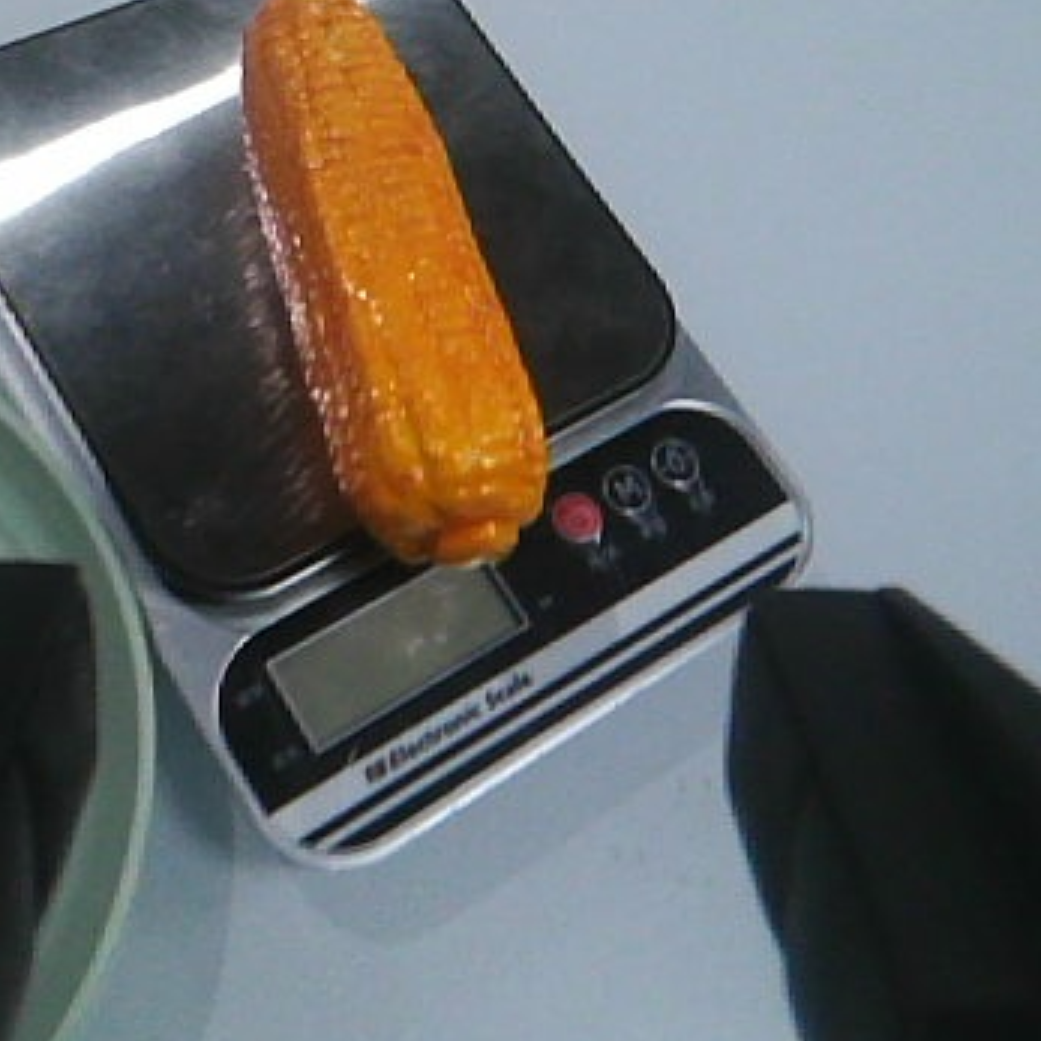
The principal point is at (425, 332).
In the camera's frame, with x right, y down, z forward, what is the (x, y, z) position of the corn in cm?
(-0.2, 0.7, 27.8)
